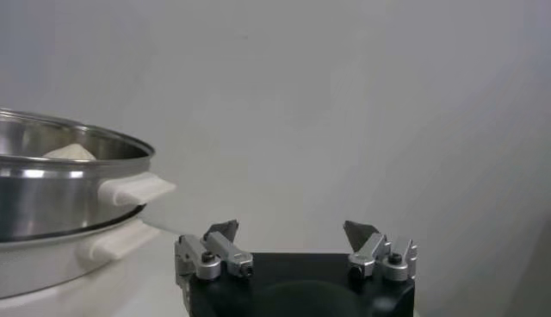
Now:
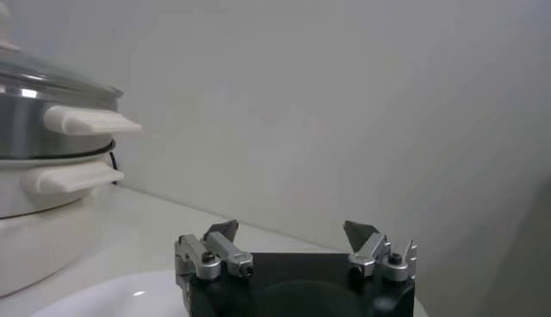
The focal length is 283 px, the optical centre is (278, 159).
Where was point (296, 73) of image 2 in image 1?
[309, 115]
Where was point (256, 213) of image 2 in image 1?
[273, 247]
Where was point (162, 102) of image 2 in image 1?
[180, 142]
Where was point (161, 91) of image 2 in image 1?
[180, 131]
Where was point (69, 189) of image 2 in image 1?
[118, 256]
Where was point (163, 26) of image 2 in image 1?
[181, 70]
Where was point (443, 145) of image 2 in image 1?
[452, 181]
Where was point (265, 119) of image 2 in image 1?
[280, 157]
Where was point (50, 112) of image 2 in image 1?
[102, 189]
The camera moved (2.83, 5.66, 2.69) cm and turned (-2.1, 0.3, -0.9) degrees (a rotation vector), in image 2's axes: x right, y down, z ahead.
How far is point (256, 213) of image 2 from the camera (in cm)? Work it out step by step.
Same point in image 1: (273, 247)
Lens distortion: small
Without the rotation = (273, 247) rotated by (2.1, -0.3, 0.9) degrees = (270, 236)
Parallax in y = 236 - 213 = 23 px
Pixels from centre = 236 - 159 = 77 px
Depth = (focal length × move down - pixels from centre × move ahead) / parallax = (283 × 5.66 - 77 × 2.69) / 23 = (1601.78 - 207.13) / 23 = 1394.65 / 23 = 60.6 cm
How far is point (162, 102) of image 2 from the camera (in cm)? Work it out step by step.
Same point in image 1: (180, 142)
Lens distortion: small
Without the rotation = (180, 142) rotated by (2.1, -0.3, 0.9) degrees = (178, 130)
Parallax in y = 130 - 102 = 28 px
Pixels from centre = 130 - 159 = -29 px
Depth = (focal length × move down - pixels from centre × move ahead) / parallax = (283 × 5.66 - (-29) × 2.69) / 28 = (1601.78 - (-78.01)) / 28 = 1679.79 / 28 = 60.0 cm
